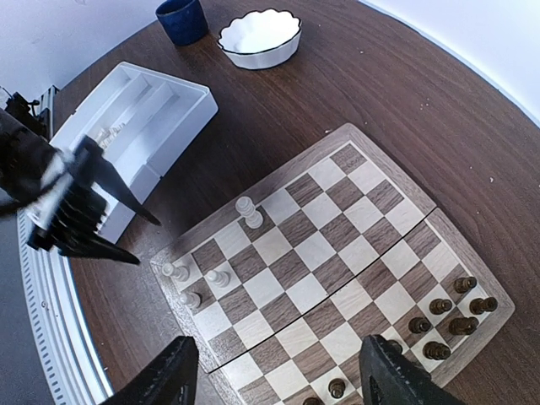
Operator: camera to the spot at (427, 332) longer than camera to the tray near (143, 118)? Answer yes or no.
Robot: no
Operator: camera to the dark blue cup near (181, 18) longer than camera to the spot at (505, 106)? Answer yes or no.
Robot: yes
Operator: camera to the spot at (319, 266) longer than camera to the spot at (106, 110)? Answer yes or no.
Robot: no
Operator: camera to the spot at (141, 328) longer than camera to the spot at (187, 54)? Answer yes or no.
Robot: no
Operator: How far is the spot at (510, 145) from me, looking through this camera?
Robot: 30.0 centimeters
Operator: Give me the direct distance from the tray near (143, 118) to the dark blue cup near (181, 18).
Robot: 21.6 centimeters
